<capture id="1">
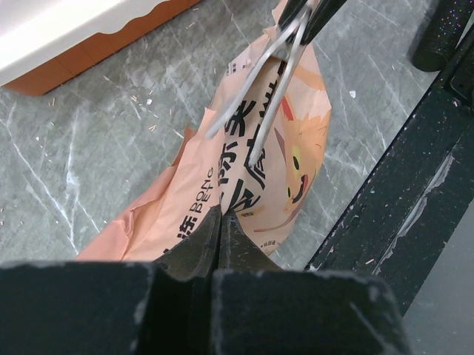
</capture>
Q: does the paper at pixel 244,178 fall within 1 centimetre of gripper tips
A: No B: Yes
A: A: No
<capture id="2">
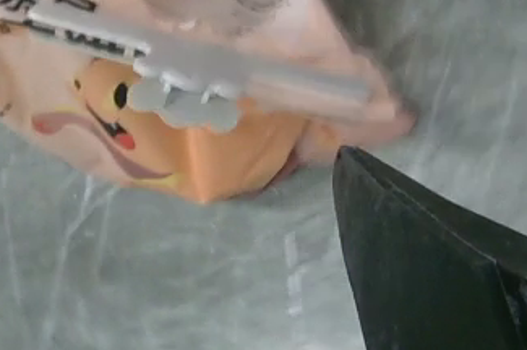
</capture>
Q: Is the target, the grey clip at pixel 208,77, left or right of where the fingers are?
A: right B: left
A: A: right
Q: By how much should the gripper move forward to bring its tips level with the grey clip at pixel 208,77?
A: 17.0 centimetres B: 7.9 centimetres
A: B: 7.9 centimetres
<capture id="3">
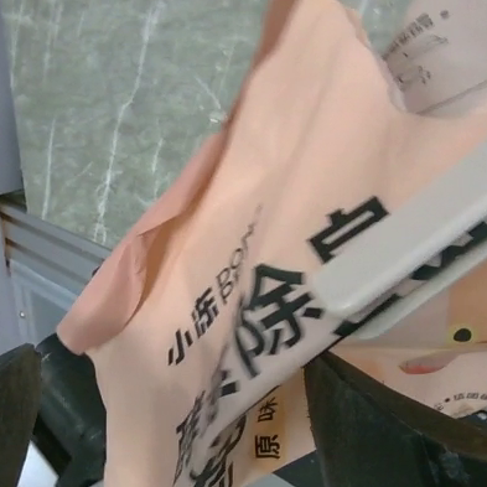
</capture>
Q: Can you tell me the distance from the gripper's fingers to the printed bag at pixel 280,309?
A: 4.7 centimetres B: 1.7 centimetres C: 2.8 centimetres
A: A: 4.7 centimetres
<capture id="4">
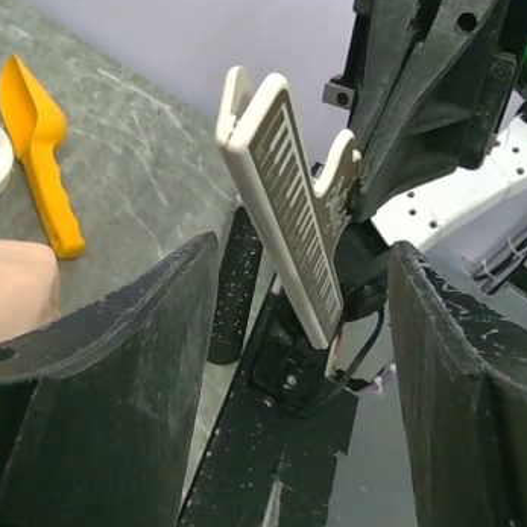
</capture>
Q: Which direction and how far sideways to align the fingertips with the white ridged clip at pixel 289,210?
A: left: 0.3 centimetres
